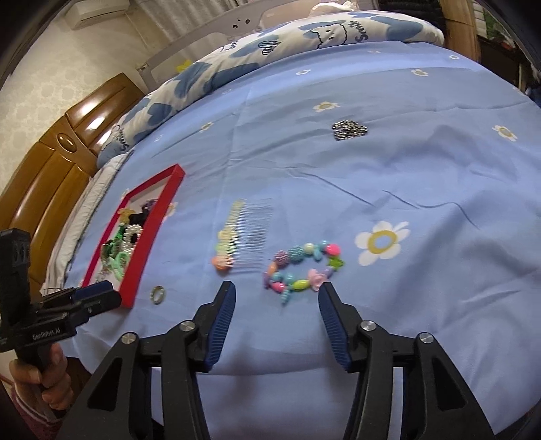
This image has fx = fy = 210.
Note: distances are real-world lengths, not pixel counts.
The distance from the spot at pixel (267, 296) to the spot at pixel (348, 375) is 91 millimetres.
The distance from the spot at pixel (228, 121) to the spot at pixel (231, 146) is 146 millimetres.
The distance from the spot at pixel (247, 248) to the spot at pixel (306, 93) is 383 millimetres.
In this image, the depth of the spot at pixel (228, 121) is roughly 450 millimetres.
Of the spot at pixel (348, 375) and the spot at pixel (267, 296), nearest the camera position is the spot at pixel (348, 375).
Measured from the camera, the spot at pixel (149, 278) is 244 millimetres away.
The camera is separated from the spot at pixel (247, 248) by 208 millimetres.
